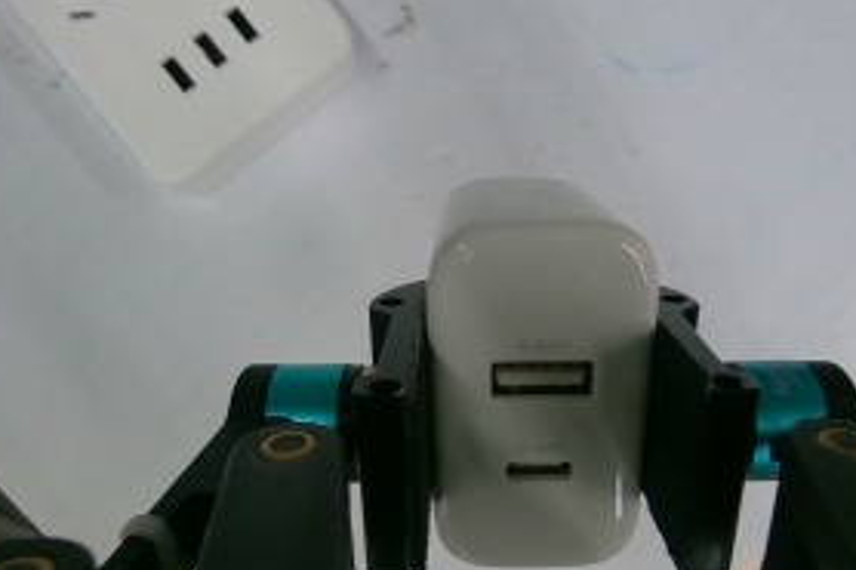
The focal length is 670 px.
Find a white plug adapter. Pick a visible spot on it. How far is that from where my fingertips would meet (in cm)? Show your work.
Where the fingertips would meet: at (513, 377), depth: about 11.2 cm
White plug adapter: at (540, 288), depth: about 9.1 cm
Forward = object depth - fingertip depth = 9.1 - 11.2 = -2.1 cm
Right of the fingertips: about 0.2 cm
Down from the fingertips: about -1.3 cm
Distance = sqrt(forward^2 + right^2 + down^2) = sqrt((-2.1)^2 + 0.2^2 + (-1.3)^2) = 2.5 cm
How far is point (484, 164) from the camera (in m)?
0.271
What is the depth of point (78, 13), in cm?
22.3
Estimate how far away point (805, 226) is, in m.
0.288
